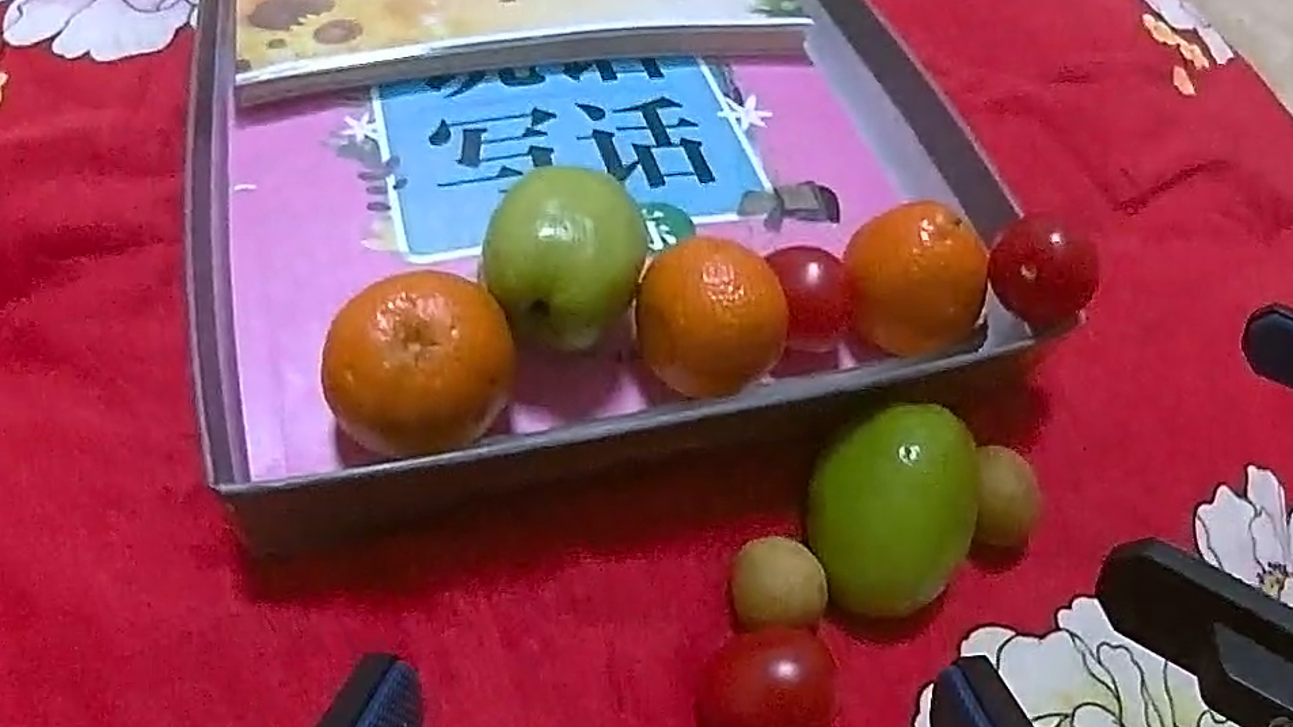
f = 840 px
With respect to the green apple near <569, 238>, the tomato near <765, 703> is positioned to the right in the frame.
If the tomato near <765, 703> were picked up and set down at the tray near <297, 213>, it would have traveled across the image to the left.
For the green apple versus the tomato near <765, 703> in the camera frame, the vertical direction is up.
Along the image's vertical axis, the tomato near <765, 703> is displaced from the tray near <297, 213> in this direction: down.
